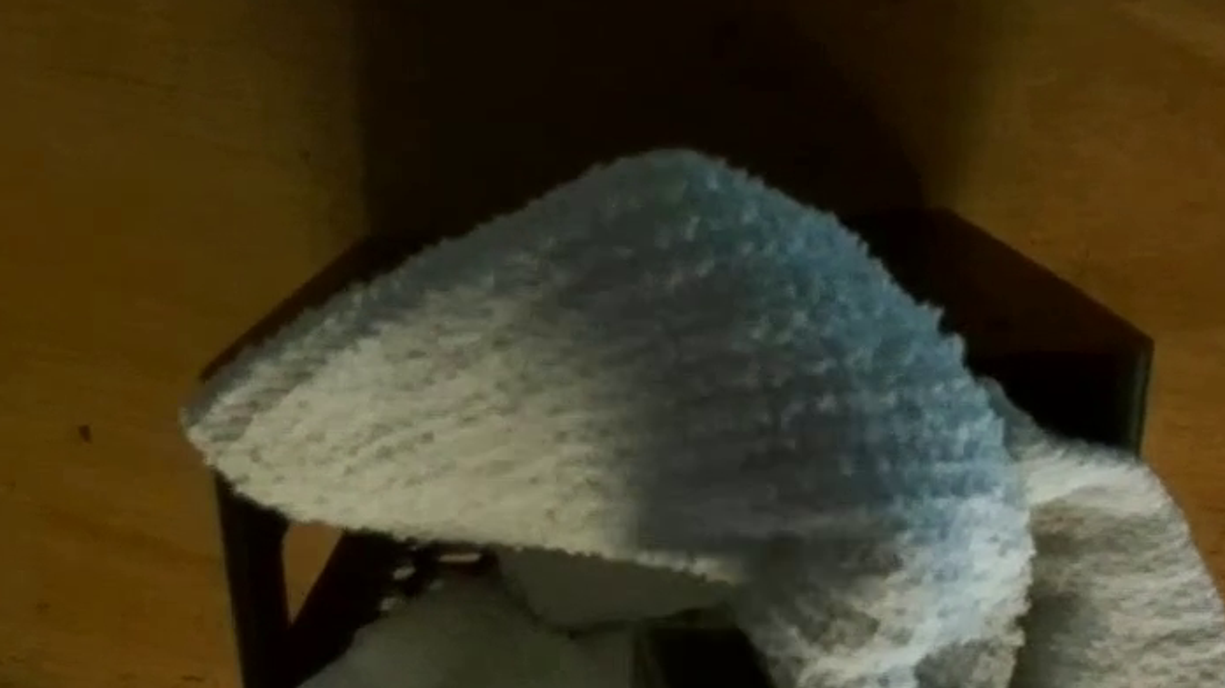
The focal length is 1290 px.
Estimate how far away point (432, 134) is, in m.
0.30
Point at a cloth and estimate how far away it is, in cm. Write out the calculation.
Pixel: (641, 392)
Endpoints: (264, 504), (1157, 483)
Apparent size = sqrt((1157 - 264)**2 + (504 - 483)**2) = 893 px
Actual size ~ 11.8 cm
Distance = focal length * actual size / apparent size = 1290 * 11.8 / 893 = 17.0 cm
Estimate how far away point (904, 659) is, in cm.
15.7
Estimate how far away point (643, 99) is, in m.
0.29
